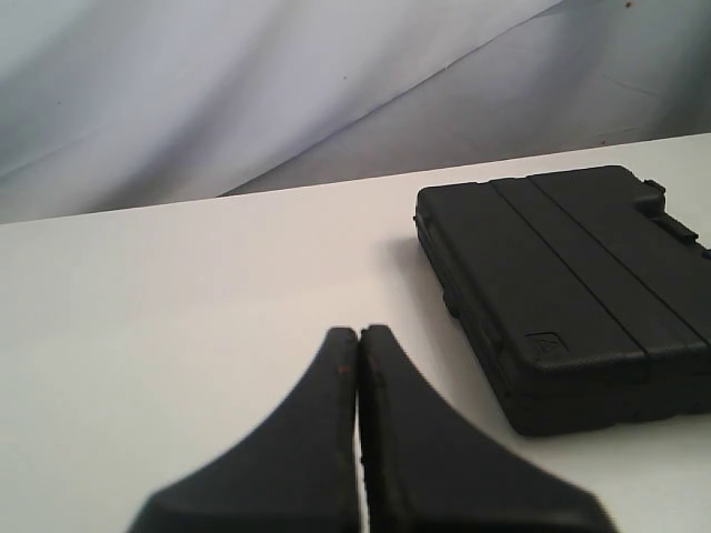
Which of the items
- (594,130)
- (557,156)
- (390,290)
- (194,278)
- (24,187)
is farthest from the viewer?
(594,130)

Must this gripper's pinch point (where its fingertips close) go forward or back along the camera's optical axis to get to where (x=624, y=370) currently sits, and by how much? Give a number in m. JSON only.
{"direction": "forward", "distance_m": 0.202}

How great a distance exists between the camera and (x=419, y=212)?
528 mm

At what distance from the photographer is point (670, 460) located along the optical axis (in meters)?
0.319

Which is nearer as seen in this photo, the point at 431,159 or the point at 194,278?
the point at 194,278

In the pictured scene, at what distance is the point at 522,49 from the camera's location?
38.13 inches

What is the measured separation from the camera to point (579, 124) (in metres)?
1.056

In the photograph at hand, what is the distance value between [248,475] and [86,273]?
54.7 cm

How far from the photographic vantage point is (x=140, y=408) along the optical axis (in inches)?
15.15

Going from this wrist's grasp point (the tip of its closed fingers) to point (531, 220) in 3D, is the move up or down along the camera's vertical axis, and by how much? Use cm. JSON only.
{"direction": "up", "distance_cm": 5.0}

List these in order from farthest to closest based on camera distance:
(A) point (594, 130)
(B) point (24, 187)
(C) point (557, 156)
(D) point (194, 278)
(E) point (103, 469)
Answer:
1. (A) point (594, 130)
2. (B) point (24, 187)
3. (C) point (557, 156)
4. (D) point (194, 278)
5. (E) point (103, 469)

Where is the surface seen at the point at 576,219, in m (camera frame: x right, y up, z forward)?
(0.188, 0.019, 0.466)

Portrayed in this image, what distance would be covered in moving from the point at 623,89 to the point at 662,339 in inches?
33.35

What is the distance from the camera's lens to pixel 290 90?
3.004ft

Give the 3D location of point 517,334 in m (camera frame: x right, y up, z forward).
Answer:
(0.102, -0.058, 0.344)

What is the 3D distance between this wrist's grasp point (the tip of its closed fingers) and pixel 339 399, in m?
0.036

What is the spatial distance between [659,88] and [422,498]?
3.874 ft

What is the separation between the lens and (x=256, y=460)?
6.6 centimetres

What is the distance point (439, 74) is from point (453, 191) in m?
0.500

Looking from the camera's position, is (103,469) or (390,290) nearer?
(103,469)

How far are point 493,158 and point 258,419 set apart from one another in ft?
2.679

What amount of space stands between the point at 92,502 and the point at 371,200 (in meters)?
0.420

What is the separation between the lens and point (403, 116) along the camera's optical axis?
0.981 meters

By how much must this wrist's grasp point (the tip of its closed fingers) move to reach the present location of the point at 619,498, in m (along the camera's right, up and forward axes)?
(0.143, -0.108, 0.182)

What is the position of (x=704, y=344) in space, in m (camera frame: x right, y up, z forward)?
(0.206, -0.061, 0.324)

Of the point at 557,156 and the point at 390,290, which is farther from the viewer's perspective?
the point at 557,156

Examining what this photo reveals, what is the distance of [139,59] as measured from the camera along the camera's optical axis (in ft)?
2.777
